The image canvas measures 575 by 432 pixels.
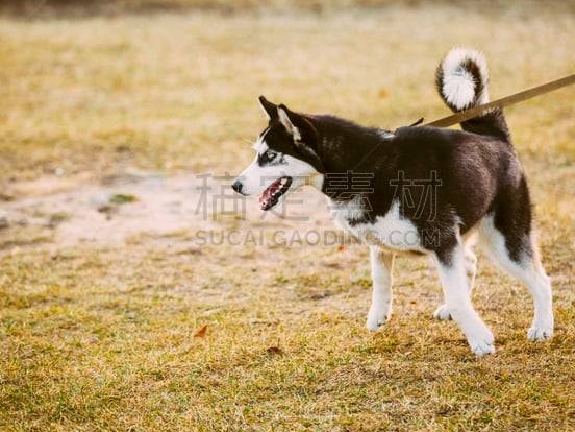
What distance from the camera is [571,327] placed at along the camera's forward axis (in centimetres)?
460

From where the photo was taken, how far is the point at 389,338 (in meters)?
4.66

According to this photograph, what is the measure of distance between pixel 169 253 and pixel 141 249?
10.4 inches

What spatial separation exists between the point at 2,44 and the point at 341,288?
1105 centimetres

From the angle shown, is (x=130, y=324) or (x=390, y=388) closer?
(x=390, y=388)

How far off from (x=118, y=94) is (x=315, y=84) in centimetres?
305

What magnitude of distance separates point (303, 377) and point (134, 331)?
1.34 meters

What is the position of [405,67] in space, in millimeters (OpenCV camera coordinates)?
(1987, -2495, 12528)

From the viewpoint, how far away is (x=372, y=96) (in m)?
10.9

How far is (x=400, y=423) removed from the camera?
3742 mm

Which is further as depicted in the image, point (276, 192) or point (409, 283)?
point (409, 283)

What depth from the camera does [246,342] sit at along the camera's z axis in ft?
15.5

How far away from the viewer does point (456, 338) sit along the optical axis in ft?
15.1

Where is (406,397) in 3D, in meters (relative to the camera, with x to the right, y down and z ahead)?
(0.64, 0.96, 3.98)

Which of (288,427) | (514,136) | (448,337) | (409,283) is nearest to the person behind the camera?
(288,427)

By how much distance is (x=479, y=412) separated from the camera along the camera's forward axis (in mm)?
3775

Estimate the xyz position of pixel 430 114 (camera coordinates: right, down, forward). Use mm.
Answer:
(1927, -1366, 10019)

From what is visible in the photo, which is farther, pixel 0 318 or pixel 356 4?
pixel 356 4

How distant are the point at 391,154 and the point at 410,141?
15 cm

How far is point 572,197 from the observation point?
7.06m

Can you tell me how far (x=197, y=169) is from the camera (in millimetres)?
8410

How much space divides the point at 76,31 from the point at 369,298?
11.9 meters

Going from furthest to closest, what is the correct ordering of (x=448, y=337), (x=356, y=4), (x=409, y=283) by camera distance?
(x=356, y=4) → (x=409, y=283) → (x=448, y=337)
